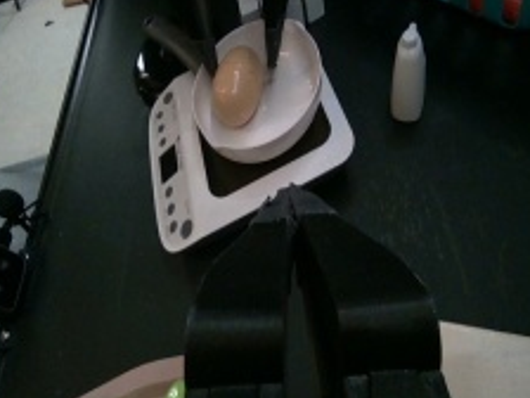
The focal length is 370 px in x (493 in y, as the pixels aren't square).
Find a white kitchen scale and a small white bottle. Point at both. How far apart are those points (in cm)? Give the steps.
White kitchen scale: pixel (233, 207), depth ≈ 29.5 cm
Small white bottle: pixel (405, 79), depth ≈ 30.3 cm
Offset in the image plane ≈ 16.0 cm
Depth offset = 30.3 − 29.5 = 0.8 cm
Straight-line distance = √(offset in the image plane² + depth offset²) = √(16.0² + 0.8²) = 16.0 cm
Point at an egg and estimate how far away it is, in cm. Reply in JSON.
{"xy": [240, 84], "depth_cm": 30.2}
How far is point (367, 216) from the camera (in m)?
0.299
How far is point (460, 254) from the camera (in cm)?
26.9
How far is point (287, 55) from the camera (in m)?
0.331
